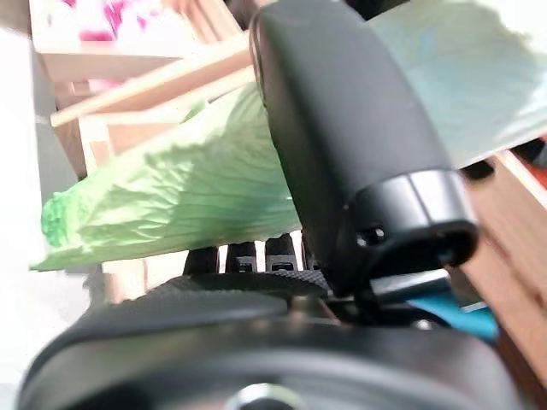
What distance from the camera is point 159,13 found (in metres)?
0.644

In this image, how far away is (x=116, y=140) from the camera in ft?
1.312

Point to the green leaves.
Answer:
[189, 196]

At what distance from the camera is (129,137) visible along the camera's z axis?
40.8 centimetres

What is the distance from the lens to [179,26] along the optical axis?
72.6cm

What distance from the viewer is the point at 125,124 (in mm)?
392

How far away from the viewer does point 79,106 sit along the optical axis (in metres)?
0.423
